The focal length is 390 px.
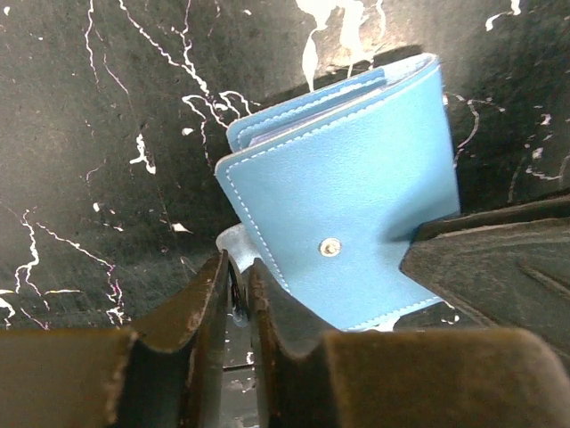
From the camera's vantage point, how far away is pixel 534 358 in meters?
0.034

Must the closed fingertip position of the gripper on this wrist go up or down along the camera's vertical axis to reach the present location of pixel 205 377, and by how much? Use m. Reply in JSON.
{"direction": "down", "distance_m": 0.018}

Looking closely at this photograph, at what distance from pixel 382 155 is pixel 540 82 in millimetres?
65

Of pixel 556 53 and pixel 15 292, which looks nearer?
pixel 556 53

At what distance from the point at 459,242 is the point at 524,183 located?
0.056 metres

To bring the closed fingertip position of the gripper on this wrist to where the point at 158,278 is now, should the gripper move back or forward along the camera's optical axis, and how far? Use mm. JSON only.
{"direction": "forward", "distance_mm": 25}

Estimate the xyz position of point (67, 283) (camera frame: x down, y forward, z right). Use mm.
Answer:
(32, 168, -101)

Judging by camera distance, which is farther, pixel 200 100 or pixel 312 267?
pixel 312 267

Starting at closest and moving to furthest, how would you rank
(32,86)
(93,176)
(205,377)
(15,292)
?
1. (205,377)
2. (32,86)
3. (93,176)
4. (15,292)

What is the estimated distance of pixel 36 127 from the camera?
0.129 meters

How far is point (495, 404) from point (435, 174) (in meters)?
0.121

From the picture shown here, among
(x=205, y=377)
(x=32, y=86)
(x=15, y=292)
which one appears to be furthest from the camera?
(x=15, y=292)

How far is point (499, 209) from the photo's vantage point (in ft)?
0.458

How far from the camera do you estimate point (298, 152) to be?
0.411 feet

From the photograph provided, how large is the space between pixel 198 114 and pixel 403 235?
90 millimetres

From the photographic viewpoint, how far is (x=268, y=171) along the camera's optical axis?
127 millimetres

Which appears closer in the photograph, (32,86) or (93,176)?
(32,86)

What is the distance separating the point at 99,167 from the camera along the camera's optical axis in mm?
140

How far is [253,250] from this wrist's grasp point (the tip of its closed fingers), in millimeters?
10

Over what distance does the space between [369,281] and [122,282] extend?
0.361 ft

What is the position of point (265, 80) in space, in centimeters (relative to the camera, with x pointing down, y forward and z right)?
(-4.6, 13.2, -0.7)

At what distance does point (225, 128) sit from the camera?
0.457ft

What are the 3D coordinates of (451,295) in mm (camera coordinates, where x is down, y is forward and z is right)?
(29, 142, 58)

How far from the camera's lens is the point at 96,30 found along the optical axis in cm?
11.6

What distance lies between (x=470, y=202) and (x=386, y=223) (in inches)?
1.84

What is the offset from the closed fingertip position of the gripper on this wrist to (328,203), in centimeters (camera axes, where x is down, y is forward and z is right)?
(-2.3, -1.0, 3.4)

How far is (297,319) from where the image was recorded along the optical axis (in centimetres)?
8.7
